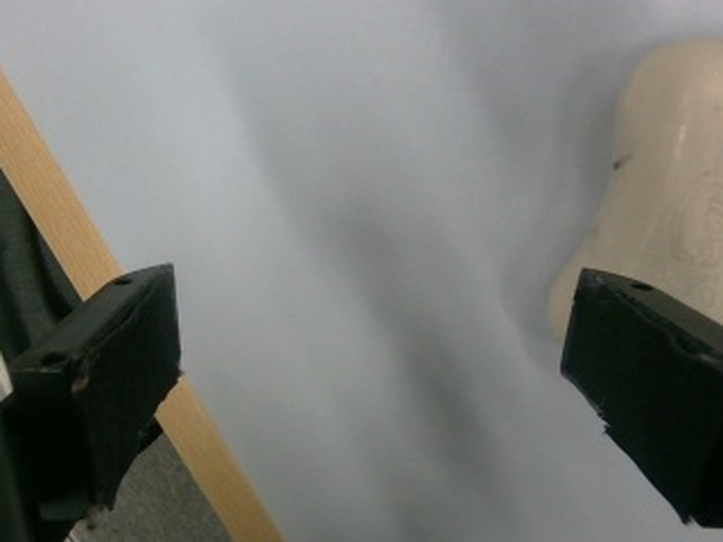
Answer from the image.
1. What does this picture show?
It shows an open black gripper above a pale table with a smooth cream-coloured object, likely a bar of soap, at the right.
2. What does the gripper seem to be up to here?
It seems to be hovering open over the table, perhaps about to pick up the cream-coloured object.
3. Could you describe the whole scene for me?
Two black gripper fingers reach in from the left and right over a smooth, pale grey-white tabletop with a wood-coloured edge. A smooth, cream-coloured object that looks like a bar of soap lies at the right, partly out of frame. Beyond the table's edge there is some dark fabric and a grey floor.
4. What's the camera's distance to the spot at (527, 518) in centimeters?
It's about 18.9 cm away.
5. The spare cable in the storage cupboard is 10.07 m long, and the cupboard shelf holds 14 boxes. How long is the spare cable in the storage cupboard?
10.07 m
